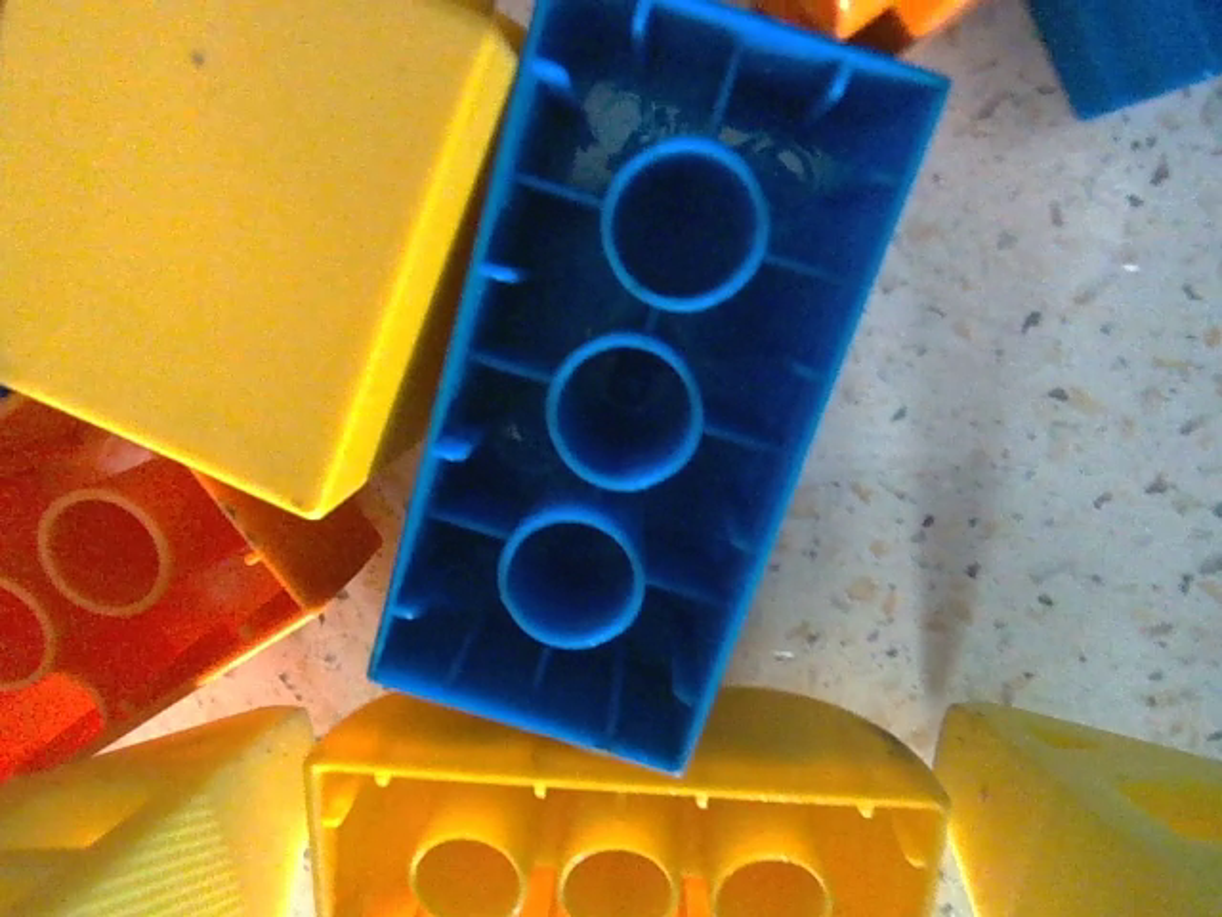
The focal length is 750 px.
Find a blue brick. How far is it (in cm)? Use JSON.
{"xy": [707, 167], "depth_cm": 6.2}
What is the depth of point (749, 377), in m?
0.070
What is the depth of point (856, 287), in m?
0.060
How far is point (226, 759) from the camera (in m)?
0.074
